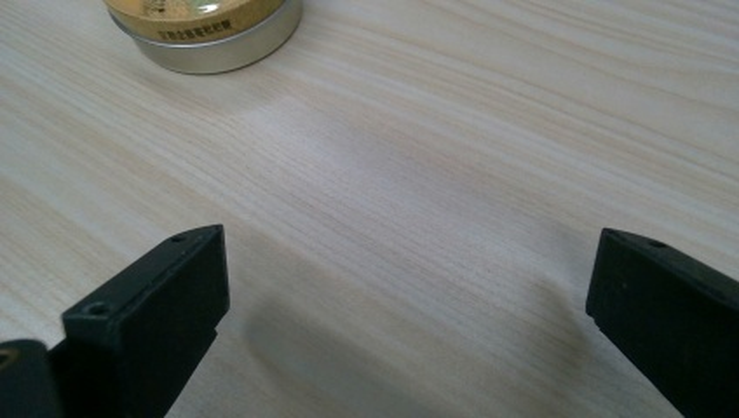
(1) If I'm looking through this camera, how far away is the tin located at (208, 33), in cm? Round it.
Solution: 12 cm
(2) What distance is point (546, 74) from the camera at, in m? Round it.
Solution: 0.14 m
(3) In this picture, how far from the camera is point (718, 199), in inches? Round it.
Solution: 5 in
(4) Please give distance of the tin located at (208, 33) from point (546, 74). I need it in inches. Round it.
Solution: 5 in
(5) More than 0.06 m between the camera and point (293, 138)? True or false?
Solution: true
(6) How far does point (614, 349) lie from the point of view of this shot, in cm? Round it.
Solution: 10 cm
